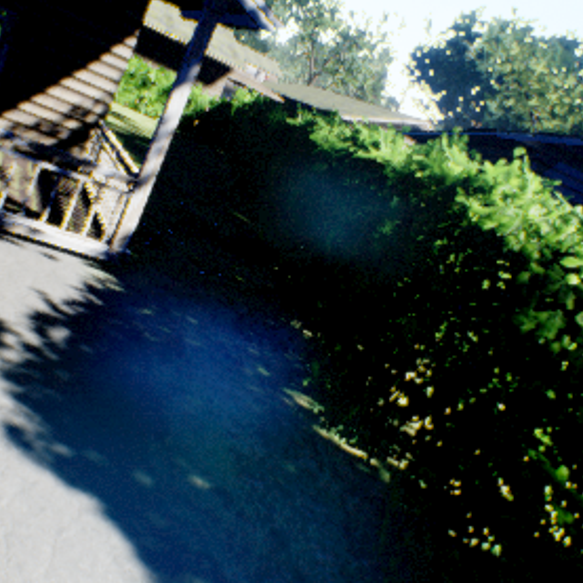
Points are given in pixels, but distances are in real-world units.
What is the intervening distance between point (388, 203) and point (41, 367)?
355 centimetres

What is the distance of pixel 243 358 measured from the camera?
776 centimetres

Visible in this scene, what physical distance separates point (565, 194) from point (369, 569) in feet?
45.4

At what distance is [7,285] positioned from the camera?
266 inches

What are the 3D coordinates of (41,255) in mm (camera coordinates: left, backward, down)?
(3003, -7995, -432)

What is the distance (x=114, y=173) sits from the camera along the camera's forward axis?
27.5 feet

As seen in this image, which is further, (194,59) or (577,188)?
(577,188)

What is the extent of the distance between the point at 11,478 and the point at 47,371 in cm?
152

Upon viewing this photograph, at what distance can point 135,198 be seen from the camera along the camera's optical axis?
28.1ft

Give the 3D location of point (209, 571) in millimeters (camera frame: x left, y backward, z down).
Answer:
(506, -4125, 1702)

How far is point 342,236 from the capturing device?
823 centimetres

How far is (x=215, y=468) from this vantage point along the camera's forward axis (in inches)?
207

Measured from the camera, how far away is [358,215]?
8.11 m

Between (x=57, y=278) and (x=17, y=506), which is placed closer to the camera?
(x=17, y=506)

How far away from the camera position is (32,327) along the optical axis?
242 inches

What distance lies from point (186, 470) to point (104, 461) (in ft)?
2.13

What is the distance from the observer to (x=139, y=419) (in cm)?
544

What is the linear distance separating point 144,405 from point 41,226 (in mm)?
3670

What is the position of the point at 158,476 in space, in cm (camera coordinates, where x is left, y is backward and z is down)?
(95, -482, 132)

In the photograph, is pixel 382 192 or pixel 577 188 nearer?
pixel 382 192

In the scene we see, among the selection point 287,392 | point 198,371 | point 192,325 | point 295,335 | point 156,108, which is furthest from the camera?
point 156,108

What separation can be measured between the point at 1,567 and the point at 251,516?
1868mm

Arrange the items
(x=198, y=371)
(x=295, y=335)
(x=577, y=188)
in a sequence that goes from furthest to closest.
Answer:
(x=577, y=188), (x=295, y=335), (x=198, y=371)
